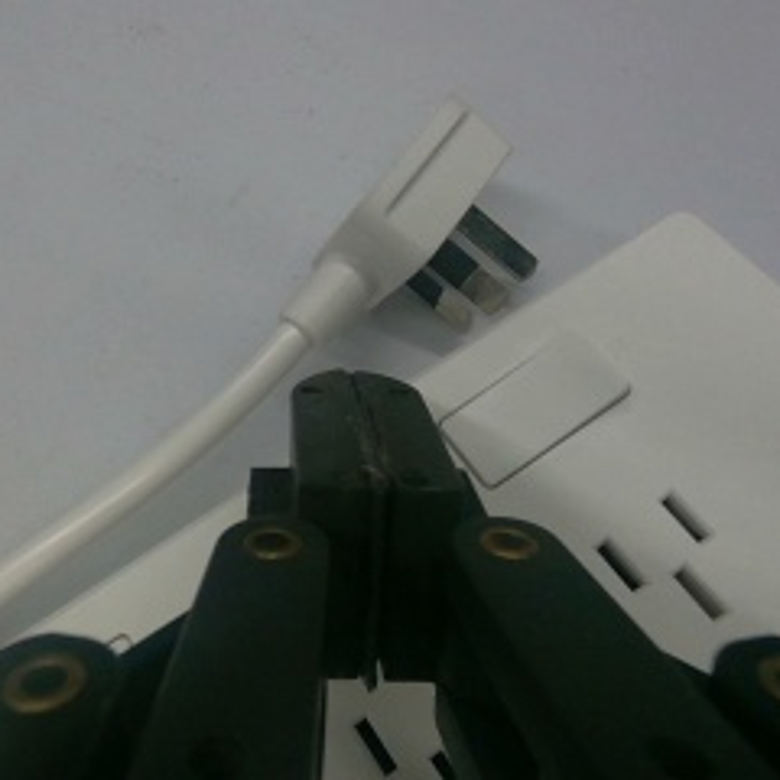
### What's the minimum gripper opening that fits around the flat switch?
13 millimetres

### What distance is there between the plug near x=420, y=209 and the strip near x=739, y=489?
67 millimetres

